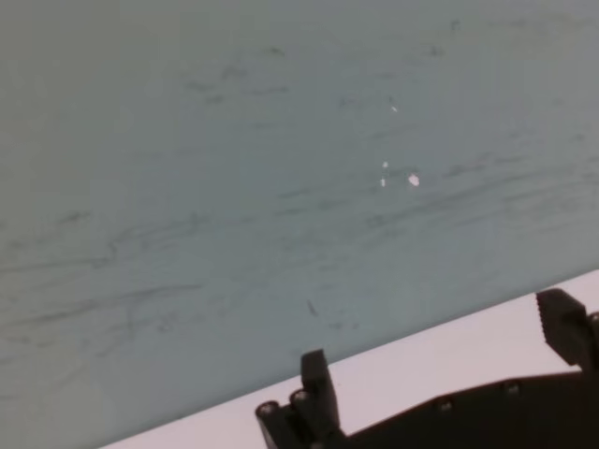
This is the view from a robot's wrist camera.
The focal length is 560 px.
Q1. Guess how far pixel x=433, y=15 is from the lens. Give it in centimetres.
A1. 42.8 centimetres

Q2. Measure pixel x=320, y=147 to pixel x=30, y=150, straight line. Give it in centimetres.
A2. 19.5 centimetres

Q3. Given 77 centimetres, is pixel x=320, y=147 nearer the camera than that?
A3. yes

